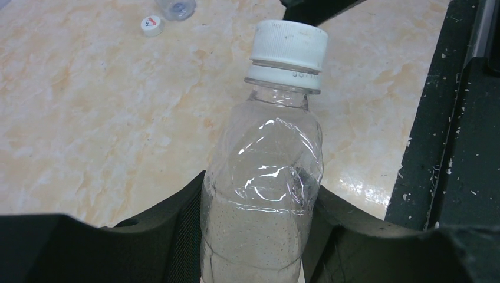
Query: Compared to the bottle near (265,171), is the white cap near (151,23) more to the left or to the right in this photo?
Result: left
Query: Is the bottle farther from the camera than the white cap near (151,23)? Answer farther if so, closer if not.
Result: closer
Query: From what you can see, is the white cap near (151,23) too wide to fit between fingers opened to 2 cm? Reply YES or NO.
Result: YES
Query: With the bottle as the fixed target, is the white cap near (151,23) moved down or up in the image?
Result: down
